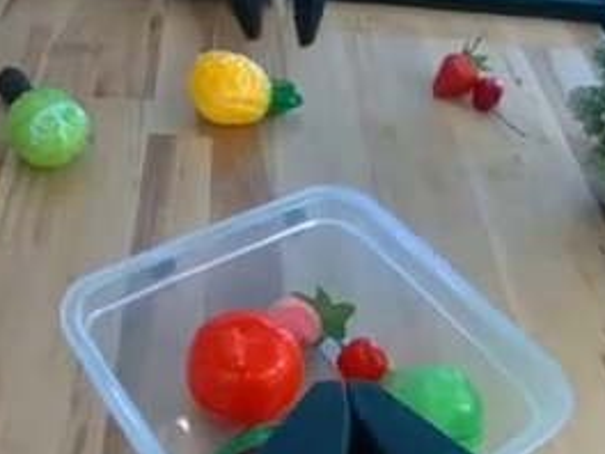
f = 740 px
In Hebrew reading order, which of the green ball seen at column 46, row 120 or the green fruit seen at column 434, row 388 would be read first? The green fruit.
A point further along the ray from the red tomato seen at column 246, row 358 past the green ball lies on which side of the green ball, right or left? Left.
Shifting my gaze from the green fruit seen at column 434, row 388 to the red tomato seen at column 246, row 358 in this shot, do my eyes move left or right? Left.
